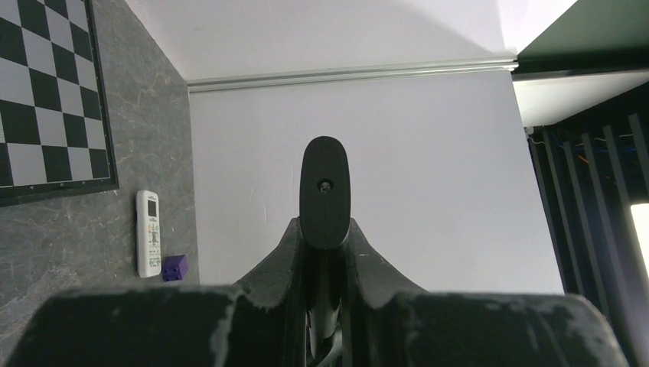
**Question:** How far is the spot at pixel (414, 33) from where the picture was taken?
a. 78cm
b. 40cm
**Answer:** a

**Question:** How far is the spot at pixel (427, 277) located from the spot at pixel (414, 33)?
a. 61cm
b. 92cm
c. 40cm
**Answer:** a

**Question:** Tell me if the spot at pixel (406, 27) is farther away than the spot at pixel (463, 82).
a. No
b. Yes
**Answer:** a

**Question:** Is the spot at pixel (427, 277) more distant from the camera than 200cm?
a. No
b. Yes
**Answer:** a

